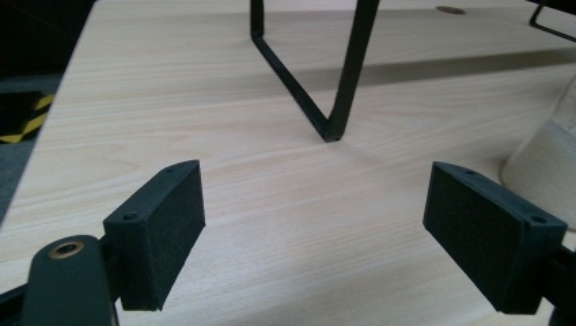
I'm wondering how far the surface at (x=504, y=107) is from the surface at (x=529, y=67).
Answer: 11.7 cm
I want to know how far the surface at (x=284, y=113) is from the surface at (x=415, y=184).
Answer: 9.3 cm
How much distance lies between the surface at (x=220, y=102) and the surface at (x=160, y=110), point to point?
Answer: 3.9 cm
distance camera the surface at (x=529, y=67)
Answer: 30.1 cm
